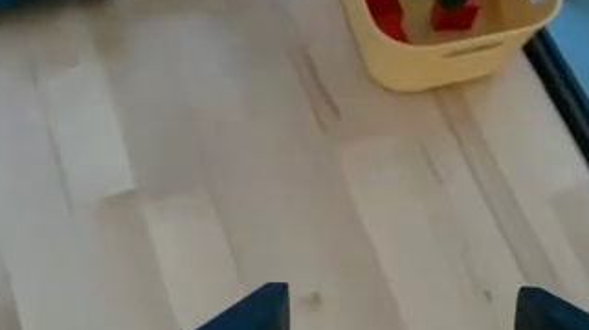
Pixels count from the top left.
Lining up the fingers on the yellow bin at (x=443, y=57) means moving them 58 mm to the right and 11 mm up.
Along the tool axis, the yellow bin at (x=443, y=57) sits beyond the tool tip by 336 mm.
